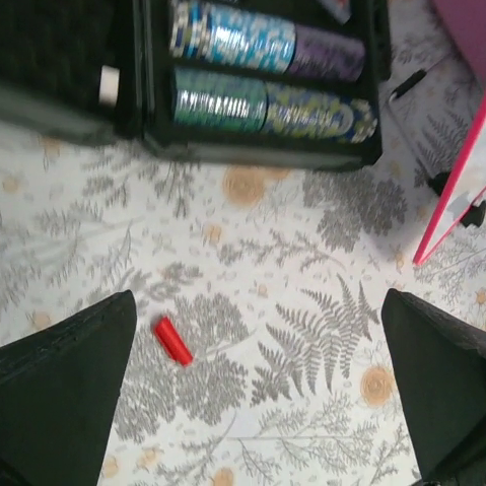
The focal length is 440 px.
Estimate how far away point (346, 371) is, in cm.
41.9
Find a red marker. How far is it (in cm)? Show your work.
Pixel: (164, 329)
Endpoints: (159, 322), (186, 366)
Size in pixels = √((186 - 159)² + (366 - 322)²) = 52 px
Real size ≈ 4.1 cm
Depth = focal length × real size / size in pixels = 440 × 4.1 / 52 = 34.7 cm
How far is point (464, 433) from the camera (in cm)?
9.0
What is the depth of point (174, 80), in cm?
29.6
